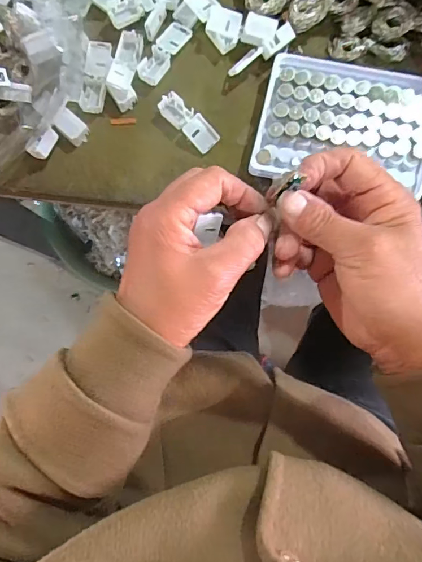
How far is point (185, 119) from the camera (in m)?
0.334
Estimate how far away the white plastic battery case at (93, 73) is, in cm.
34.9
